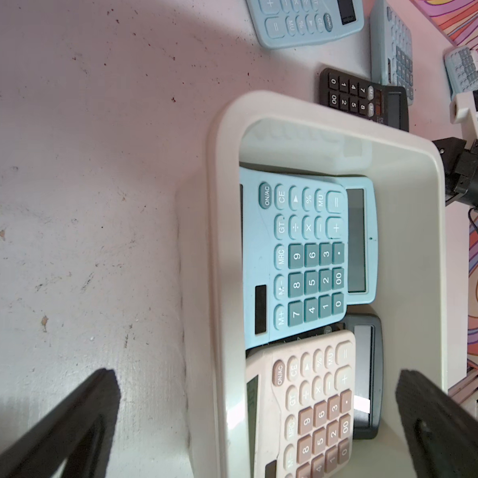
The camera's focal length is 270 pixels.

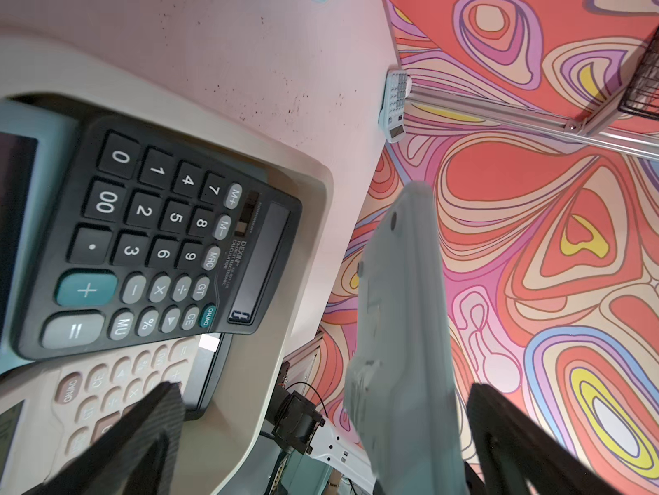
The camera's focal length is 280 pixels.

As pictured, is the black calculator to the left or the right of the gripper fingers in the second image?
left

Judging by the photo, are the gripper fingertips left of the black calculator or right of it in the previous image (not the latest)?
left

